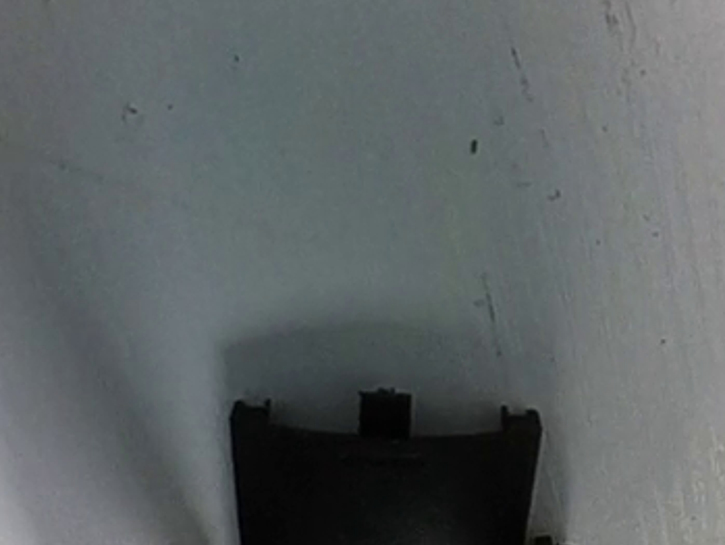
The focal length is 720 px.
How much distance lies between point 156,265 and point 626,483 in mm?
68

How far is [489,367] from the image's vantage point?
0.283 feet

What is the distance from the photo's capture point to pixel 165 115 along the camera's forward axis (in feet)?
0.26

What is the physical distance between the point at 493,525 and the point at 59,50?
7.9cm

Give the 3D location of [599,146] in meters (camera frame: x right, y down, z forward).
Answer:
(0.027, -0.014, 0.077)

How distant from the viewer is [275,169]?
8.0 cm

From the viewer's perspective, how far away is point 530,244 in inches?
3.20

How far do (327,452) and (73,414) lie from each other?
3.7 cm

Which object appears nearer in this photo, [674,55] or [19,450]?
[674,55]

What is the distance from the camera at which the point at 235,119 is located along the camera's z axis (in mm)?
79

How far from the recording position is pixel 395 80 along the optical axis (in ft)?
0.25

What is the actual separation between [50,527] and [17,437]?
16mm

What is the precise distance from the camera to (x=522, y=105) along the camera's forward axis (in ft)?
0.25

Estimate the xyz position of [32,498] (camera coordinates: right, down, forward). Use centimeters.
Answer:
(-5.0, 3.5, 9.7)

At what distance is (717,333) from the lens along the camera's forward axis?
0.274ft

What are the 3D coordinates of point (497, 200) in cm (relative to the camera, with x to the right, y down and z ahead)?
(1.5, -0.8, 8.0)

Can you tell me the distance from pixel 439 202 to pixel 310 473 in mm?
35

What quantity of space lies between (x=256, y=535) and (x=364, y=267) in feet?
0.12

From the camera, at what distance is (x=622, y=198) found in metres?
0.08
